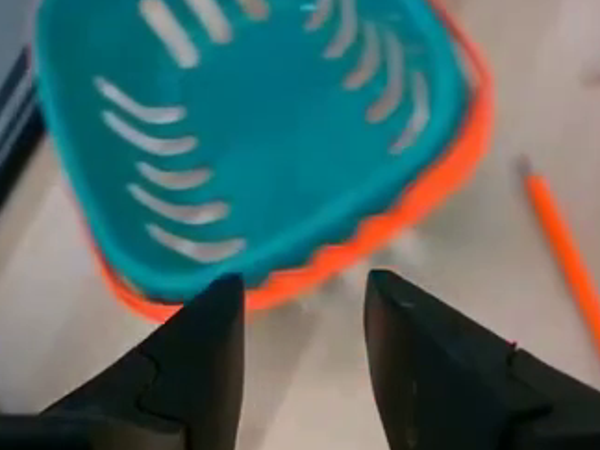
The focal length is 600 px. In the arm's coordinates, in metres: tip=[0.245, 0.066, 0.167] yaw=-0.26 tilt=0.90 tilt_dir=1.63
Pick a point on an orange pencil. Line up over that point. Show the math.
Orange pencil: at (591, 306)
Going straight down, the gripper lands at: (421, 431)
Error right in the image: about 0.076 m
Error up in the image: about 0.044 m
Image right, in the arm's axes = (cos(yaw), sin(yaw)) = (cos(-0.26), sin(-0.26)) = (0.966, -0.257)
Image up, in the arm's axes = (-sin(yaw), cos(yaw)) = (0.257, 0.966)
Move = error right * image right + error up * image up = 0.076 * (0.966, -0.257) + 0.044 * (0.257, 0.966) = (0.085, 0.023) m
New position = tip + move = (0.245, 0.066) + (0.085, 0.023) = (0.330, 0.089) m
Length of the move = sqrt(0.085^2 + 0.023^2) = 0.088 m
Already lined up (within 0.02 m)? 0.088 >= 0.02, so no
